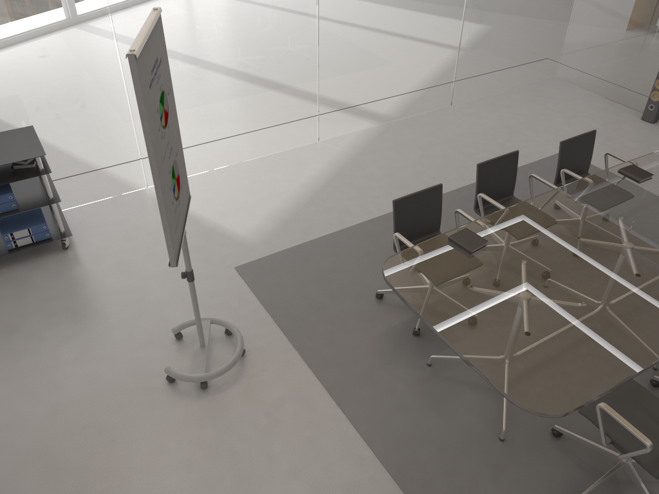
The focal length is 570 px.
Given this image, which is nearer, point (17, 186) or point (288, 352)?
point (288, 352)

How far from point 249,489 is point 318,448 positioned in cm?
44

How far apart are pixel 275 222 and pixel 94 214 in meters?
1.60

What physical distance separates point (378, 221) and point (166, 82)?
2.56m

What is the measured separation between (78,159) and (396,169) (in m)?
2.94

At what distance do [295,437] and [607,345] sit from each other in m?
1.74

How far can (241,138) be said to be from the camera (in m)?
5.65

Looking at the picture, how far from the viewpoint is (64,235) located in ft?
14.9

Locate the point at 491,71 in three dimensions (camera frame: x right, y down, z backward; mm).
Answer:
(2001, -2160, -7029)

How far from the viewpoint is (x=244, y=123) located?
5.57 m

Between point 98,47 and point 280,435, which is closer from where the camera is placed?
point 280,435

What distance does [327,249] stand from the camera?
465 cm

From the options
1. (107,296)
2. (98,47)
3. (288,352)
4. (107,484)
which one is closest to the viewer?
(107,484)

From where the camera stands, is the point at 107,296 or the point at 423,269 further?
the point at 107,296

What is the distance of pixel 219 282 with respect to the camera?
170 inches

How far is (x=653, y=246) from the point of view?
11.6ft

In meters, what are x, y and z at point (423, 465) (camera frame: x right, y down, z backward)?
(0.51, 1.19, -3.12)

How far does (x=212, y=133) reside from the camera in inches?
214

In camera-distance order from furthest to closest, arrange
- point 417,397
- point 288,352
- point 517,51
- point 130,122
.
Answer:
point 517,51, point 130,122, point 288,352, point 417,397

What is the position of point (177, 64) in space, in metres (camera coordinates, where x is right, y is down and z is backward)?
(-1.31, -1.58, -4.92)

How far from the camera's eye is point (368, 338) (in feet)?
12.7

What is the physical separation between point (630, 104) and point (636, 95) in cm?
13

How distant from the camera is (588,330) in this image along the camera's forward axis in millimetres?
2939
